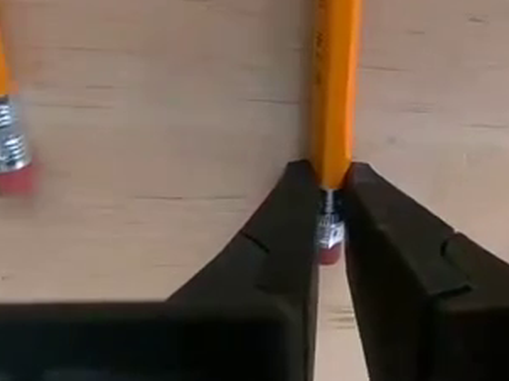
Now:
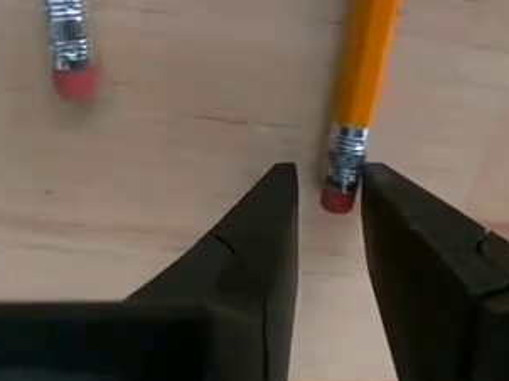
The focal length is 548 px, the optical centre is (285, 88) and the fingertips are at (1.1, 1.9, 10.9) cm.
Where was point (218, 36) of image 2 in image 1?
[153, 123]
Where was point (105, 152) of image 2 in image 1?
[53, 240]
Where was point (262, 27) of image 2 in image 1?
[197, 111]
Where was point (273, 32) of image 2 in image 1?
[209, 115]
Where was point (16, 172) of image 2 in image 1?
out of view
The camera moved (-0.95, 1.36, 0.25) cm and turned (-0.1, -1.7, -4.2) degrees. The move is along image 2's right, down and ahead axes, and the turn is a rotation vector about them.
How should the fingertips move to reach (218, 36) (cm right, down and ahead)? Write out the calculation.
In image 1: (153, 123)
Lens distortion: small
Without the rotation = (153, 123) rotated by (0.1, 1.7, 4.2) degrees = (168, 113)
Shift in y = 113 - 36 = 77 px
Pixels from centre = 113 - 88 = 25 px
Depth = (focal length * move down - pixels from centre * move ahead) / shift = (548 * 1.36 - 25 * 0.25) / 77 = (745.28 - 6.25) / 77 = 739.03 / 77 = 9.6 cm
Right of the camera = (x - centre x) * depth / focal length = (218 - 285) * 9.6 / 548 = -1.2 cm
Down from the camera = (y - centre y) * depth / focal length = (36 - 88) * 9.6 / 548 = -0.9 cm
Offset = (right, down, depth) - fingertips = (-1.2, -0.9, 9.6) - (1.1, 1.9, 10.9) = (-2.3, -2.8, -1.3) cm
Between the fingers? no
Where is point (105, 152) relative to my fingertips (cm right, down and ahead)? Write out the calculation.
In image 1: (53, 240)
Lens distortion: small
Without the rotation = (53, 240) rotated by (0.1, 1.7, 4.2) degrees = (62, 221)
Shift in y = 221 - 152 = 69 px
Pixels from centre = 221 - 88 = 133 px
Depth = (focal length * move down - pixels from centre * move ahead) / shift = (548 * 1.36 - 133 * 0.25) / 69 = (745.28 - 33.25) / 69 = 712.03 / 69 = 10.3 cm
Right of the camera = (x - centre x) * depth / focal length = (105 - 285) * 10.3 / 548 = -3.4 cm
Down from the camera = (y - centre y) * depth / focal length = (152 - 88) * 10.3 / 548 = 1.2 cm
Offset = (right, down, depth) - fingertips = (-3.4, 1.2, 10.3) - (1.1, 1.9, 10.9) = (-4.5, -0.7, -0.6) cm
Between the fingers? maybe
